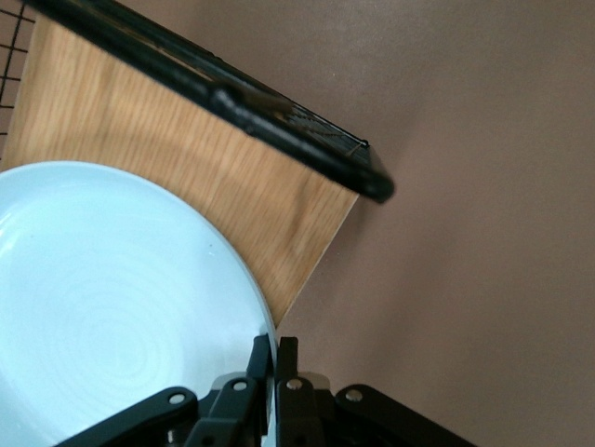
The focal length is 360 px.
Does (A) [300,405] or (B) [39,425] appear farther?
(B) [39,425]

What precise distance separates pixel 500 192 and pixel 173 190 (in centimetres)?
24.4

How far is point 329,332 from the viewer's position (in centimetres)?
33.1

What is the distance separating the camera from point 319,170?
5.3cm

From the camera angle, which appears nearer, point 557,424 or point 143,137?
point 143,137

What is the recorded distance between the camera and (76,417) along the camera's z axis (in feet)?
0.611

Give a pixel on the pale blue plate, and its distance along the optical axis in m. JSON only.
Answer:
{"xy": [102, 298], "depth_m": 0.166}

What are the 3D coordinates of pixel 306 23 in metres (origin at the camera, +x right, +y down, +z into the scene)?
(0.005, -0.154, 0.275)

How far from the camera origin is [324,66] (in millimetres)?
279

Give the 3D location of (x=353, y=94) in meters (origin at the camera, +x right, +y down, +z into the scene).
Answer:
(0.042, -0.102, 0.280)

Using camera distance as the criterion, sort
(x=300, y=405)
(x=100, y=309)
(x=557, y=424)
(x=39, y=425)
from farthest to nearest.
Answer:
1. (x=557, y=424)
2. (x=39, y=425)
3. (x=100, y=309)
4. (x=300, y=405)

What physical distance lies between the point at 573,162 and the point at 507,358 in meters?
0.168

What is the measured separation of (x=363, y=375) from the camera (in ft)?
1.100

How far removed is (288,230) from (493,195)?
0.204 metres

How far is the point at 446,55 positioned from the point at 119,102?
0.228 m

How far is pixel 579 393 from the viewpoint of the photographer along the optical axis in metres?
0.302

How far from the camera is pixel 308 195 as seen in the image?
0.144 meters

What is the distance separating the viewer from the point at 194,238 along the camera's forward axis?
0.150 meters
